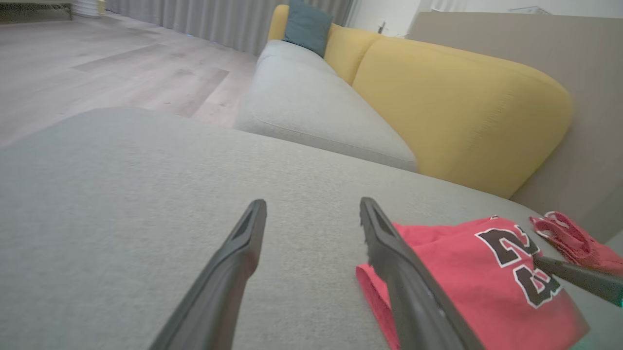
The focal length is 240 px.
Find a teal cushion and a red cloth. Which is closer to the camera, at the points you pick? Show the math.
Teal cushion: at (308, 26), depth ≈ 238.2 cm
Red cloth: at (520, 317), depth ≈ 21.9 cm
Comparison: 21.9 < 238.2
Closer: red cloth
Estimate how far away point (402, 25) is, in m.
1.74
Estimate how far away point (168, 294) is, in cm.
17.1
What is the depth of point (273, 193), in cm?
29.4
